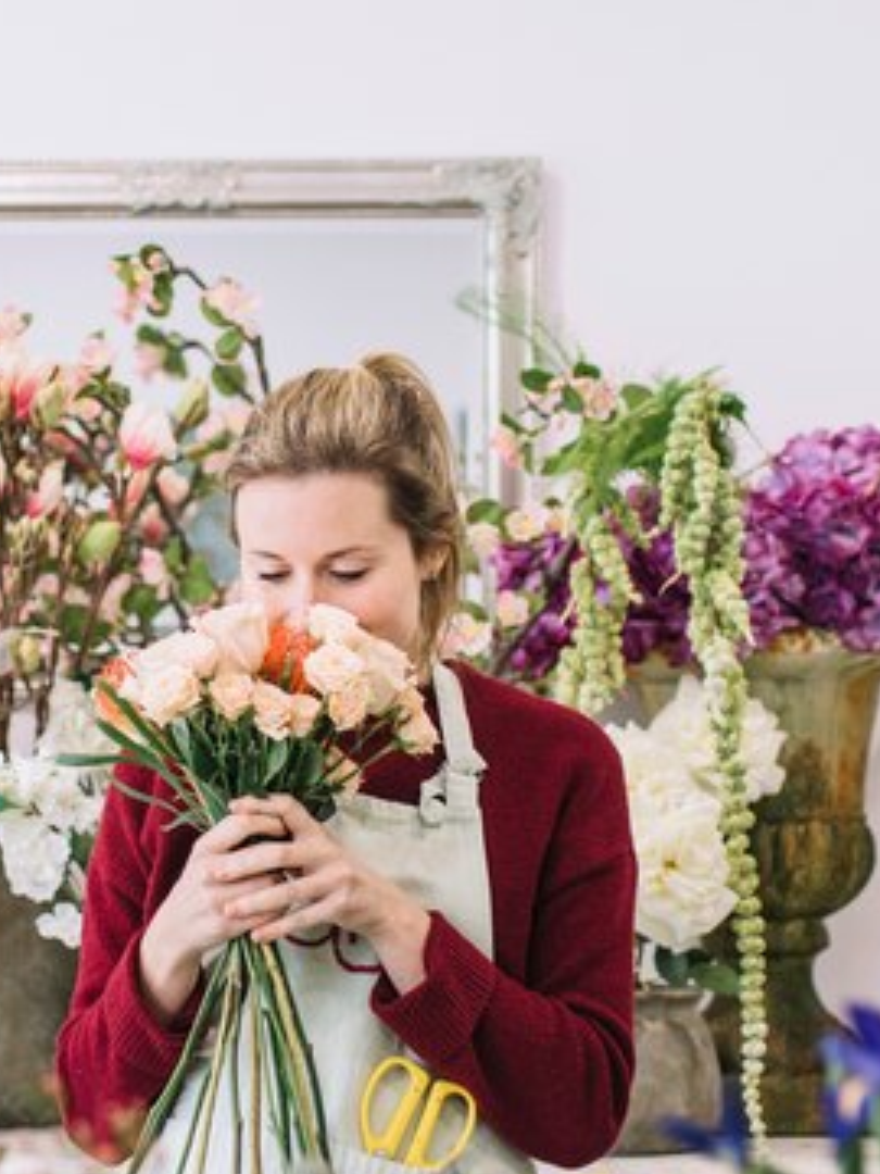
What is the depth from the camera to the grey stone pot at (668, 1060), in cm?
233.8
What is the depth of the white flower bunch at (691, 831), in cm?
230.7
